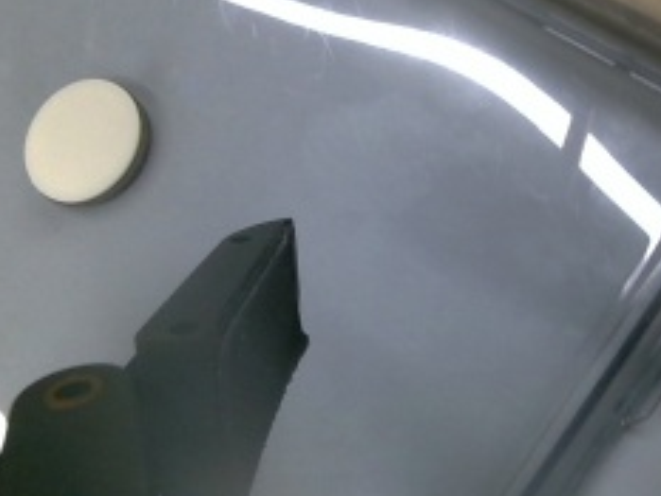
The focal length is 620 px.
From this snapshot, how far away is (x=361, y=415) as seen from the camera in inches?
5.72

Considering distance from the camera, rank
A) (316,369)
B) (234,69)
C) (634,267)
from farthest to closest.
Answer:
1. (234,69)
2. (316,369)
3. (634,267)

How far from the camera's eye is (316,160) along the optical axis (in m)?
0.159

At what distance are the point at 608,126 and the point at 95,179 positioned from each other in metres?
0.133

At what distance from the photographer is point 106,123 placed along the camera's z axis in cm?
17.7

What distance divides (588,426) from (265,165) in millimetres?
101

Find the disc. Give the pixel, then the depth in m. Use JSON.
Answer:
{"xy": [86, 140], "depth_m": 0.178}

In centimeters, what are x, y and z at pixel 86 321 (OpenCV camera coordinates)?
(-6.2, 1.9, 17.4)

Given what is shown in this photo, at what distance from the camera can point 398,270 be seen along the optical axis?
0.483 ft

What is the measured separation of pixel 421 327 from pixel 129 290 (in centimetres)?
7.8

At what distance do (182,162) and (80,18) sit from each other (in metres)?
0.060

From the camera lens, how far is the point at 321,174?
0.158 metres

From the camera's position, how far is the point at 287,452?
150mm

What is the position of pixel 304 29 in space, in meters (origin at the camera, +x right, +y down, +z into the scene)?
(-0.006, -0.059, 0.166)

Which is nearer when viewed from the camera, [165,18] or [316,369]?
[316,369]

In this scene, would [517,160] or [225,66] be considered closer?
[517,160]

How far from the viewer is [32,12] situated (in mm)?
199

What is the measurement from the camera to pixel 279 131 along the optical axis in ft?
0.538
